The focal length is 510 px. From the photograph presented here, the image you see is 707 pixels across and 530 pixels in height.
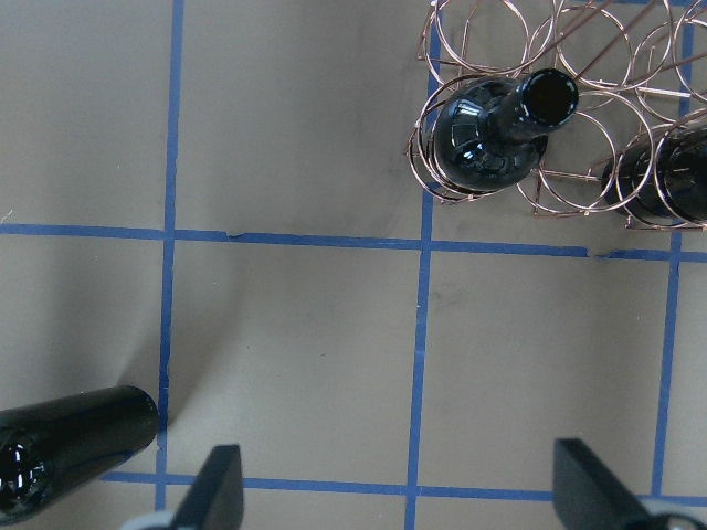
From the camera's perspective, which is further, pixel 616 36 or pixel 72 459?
pixel 616 36

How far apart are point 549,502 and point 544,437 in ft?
0.213

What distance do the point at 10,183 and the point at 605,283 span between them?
573 mm

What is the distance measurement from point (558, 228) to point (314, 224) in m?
0.231

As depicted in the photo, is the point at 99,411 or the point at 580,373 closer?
the point at 99,411

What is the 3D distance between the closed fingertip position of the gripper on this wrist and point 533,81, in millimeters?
170

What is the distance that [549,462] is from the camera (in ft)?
1.626

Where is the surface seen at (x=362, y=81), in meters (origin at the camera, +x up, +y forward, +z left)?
(0.172, 0.481, -0.007)

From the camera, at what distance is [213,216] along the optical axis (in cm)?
48.7

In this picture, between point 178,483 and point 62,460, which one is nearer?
point 62,460

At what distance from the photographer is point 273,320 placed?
49.1 centimetres

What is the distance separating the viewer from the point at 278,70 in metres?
0.480

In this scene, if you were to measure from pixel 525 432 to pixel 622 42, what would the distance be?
380 mm

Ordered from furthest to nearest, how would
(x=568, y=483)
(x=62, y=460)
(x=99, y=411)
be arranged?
(x=99, y=411), (x=62, y=460), (x=568, y=483)

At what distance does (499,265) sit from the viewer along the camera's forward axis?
0.488 meters

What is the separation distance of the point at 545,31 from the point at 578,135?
102 mm

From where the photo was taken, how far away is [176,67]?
0.481 metres

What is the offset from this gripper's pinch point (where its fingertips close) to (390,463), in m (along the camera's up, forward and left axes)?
(-0.134, 0.337, -0.022)

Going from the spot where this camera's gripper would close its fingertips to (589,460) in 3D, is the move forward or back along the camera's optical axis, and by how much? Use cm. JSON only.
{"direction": "back", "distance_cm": 3.1}

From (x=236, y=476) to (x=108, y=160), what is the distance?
0.429 metres

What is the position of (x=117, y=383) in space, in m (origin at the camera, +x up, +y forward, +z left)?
(-0.114, 0.495, 0.229)

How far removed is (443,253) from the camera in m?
0.487

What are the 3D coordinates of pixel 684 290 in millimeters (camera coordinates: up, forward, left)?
(-25, 488, -313)

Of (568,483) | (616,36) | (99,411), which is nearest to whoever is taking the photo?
(568,483)

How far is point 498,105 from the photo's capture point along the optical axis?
0.277 m

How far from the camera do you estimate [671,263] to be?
487mm

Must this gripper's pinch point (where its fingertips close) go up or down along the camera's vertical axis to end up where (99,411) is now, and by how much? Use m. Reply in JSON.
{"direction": "down", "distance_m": 0.060}
